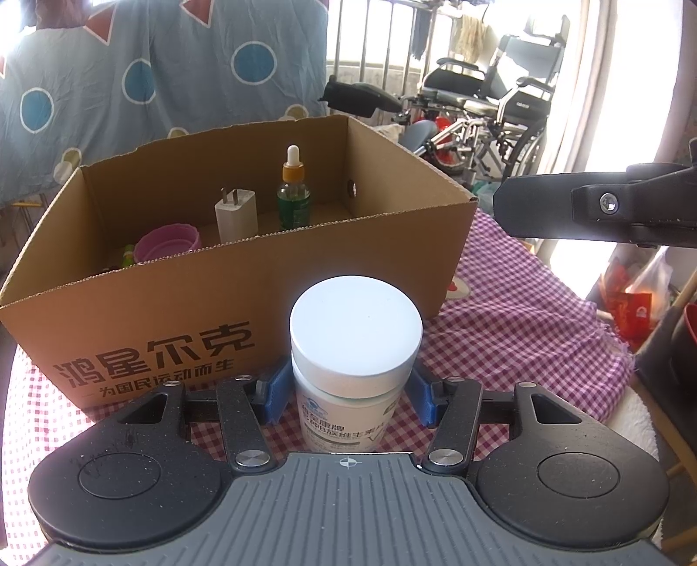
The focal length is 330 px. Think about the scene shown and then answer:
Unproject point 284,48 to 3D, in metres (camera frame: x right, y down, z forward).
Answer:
(-0.291, -1.062, 1.156)

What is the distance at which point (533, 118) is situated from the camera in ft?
3.387

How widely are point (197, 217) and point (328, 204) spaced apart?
0.497 feet

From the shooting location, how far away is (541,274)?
320mm

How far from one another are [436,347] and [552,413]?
0.165 metres

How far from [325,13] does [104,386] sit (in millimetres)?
1617

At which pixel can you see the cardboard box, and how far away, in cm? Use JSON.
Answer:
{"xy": [244, 278], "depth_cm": 15.6}

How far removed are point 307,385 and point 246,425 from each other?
3.6 centimetres

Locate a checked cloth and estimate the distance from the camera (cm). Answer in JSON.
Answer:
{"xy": [522, 322], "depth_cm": 25.9}

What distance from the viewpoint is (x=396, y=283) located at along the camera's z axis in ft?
0.687

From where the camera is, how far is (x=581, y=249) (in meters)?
0.944

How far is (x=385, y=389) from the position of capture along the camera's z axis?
104 millimetres

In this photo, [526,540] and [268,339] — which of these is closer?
[526,540]

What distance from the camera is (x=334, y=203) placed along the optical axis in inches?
15.05

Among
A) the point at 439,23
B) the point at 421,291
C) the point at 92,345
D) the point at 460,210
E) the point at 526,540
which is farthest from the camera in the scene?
the point at 439,23

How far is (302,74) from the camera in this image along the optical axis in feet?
4.182

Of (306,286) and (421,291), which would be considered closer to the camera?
(306,286)

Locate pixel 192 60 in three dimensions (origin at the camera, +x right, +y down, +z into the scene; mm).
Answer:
(-660, -952, 1014)

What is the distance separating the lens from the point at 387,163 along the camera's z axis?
275 mm
